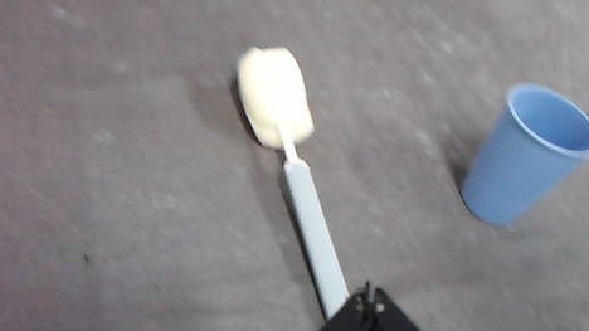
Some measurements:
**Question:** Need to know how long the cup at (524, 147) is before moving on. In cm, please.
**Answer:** 12.1 centimeters

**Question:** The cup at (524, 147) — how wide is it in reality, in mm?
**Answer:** 69 millimeters

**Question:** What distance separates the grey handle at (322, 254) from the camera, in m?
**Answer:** 0.400 meters

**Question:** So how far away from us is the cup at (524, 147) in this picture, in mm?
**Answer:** 441 millimeters

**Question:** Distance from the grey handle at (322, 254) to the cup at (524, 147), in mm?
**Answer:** 176 millimeters

